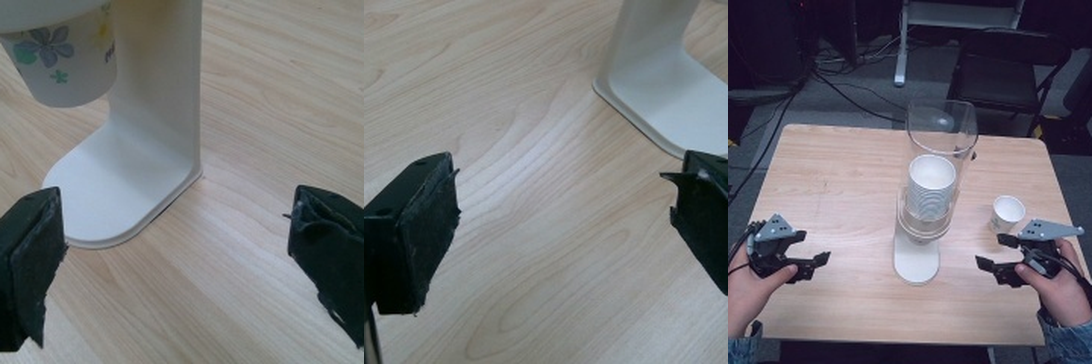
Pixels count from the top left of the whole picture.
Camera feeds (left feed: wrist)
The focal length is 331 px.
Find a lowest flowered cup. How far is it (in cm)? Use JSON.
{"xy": [61, 61], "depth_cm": 15.7}
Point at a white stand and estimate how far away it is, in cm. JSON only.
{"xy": [153, 114], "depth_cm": 24.9}
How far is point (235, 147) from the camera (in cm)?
29.5
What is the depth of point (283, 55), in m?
0.363
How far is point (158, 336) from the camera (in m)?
0.211
